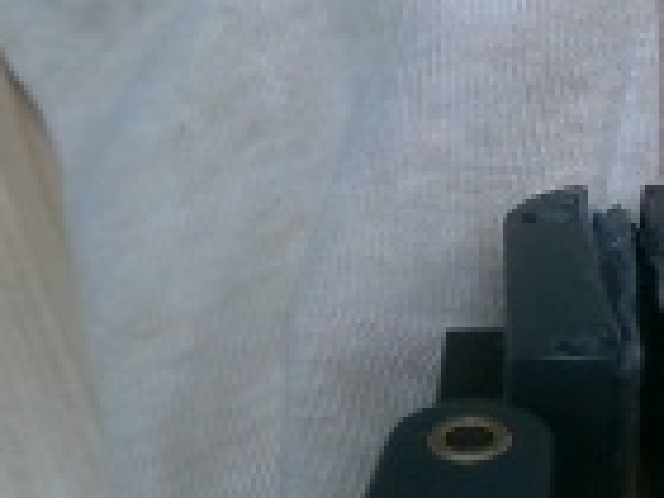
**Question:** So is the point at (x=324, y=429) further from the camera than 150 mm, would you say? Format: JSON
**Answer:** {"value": false}

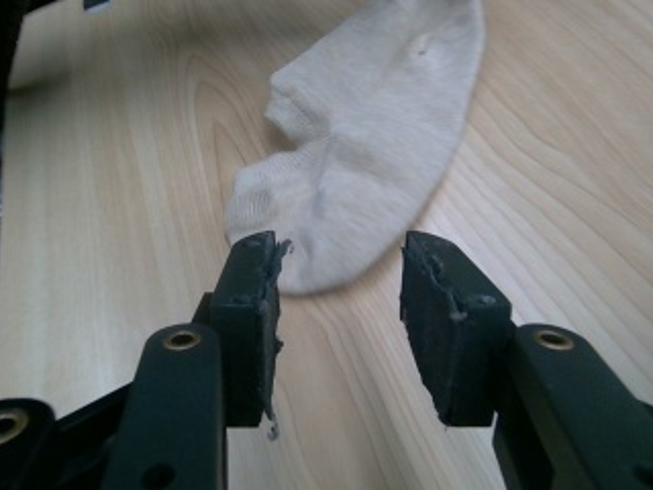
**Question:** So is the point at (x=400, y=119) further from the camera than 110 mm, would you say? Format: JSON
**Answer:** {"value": true}

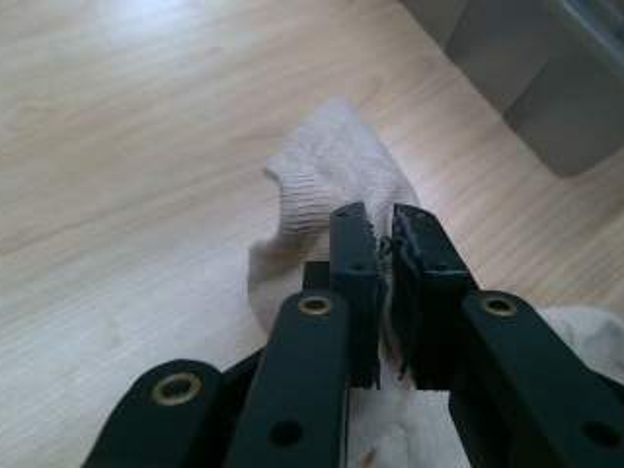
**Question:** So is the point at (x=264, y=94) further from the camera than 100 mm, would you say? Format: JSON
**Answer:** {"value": true}

